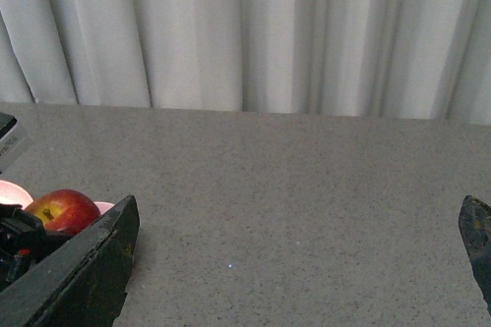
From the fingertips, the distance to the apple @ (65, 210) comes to 341 millimeters.
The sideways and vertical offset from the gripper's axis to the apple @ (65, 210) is 195 millimeters to the left and 195 millimeters down.
